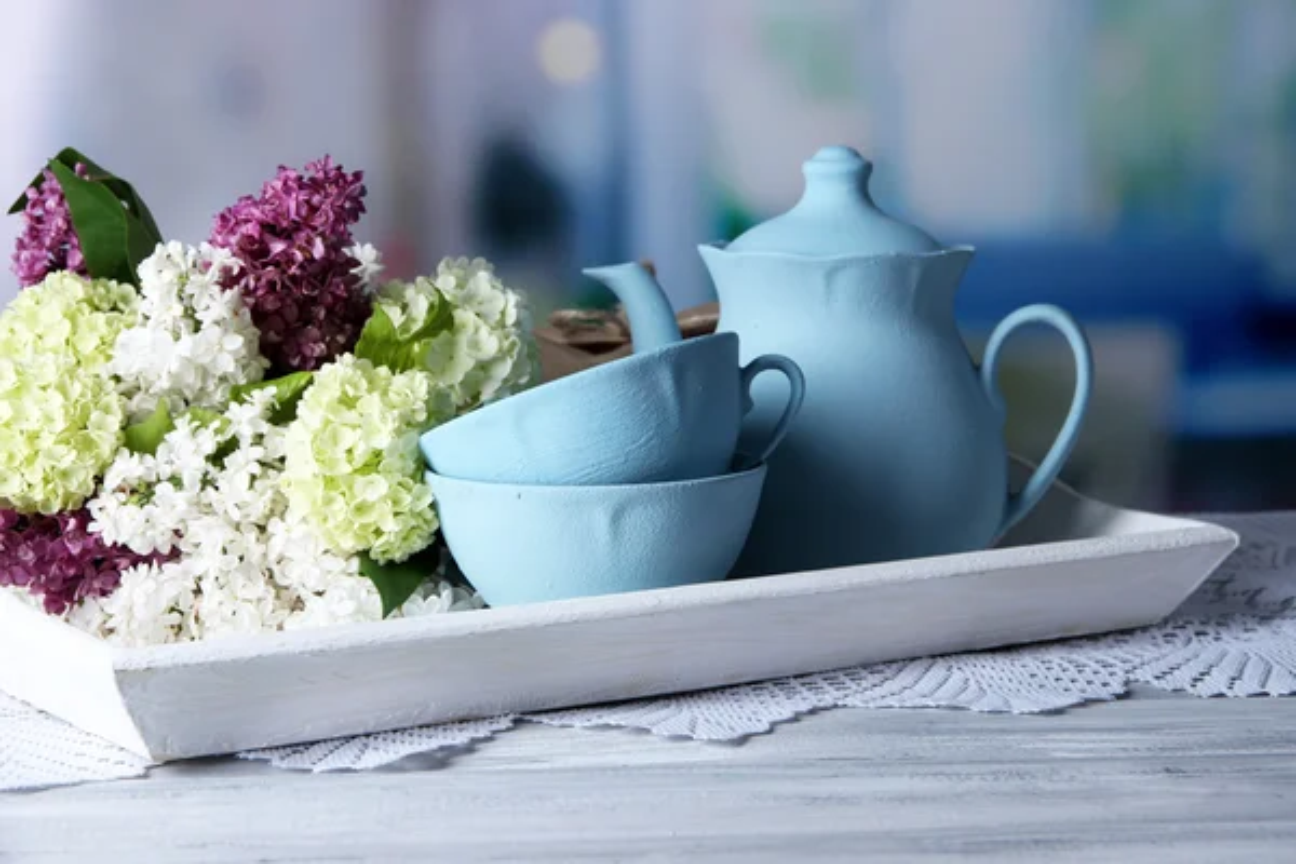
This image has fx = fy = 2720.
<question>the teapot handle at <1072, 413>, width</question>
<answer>4.3 centimetres</answer>
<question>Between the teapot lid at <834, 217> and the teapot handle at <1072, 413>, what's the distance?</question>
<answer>13.2 centimetres</answer>
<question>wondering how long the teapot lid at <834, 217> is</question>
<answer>8.8 centimetres</answer>
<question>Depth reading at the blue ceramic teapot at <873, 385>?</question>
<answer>112.3 centimetres</answer>
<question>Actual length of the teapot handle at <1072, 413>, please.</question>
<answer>9.4 centimetres</answer>
